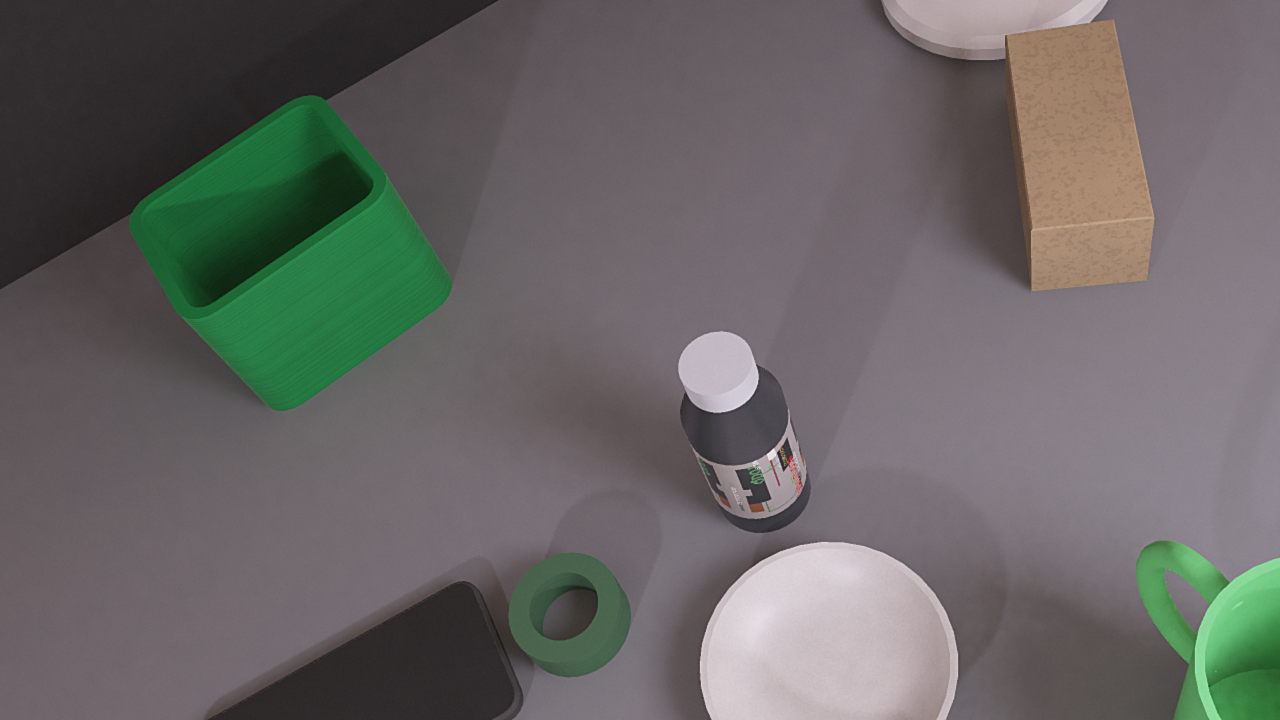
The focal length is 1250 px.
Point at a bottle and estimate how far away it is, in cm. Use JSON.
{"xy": [742, 434], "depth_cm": 50.2}
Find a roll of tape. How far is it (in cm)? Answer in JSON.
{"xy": [547, 590], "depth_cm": 56.7}
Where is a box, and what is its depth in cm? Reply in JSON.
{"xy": [1077, 158], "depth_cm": 57.8}
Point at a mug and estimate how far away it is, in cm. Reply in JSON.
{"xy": [1228, 630], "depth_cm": 43.1}
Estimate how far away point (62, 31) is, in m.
0.707
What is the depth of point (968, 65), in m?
0.691
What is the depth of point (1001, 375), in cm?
58.0
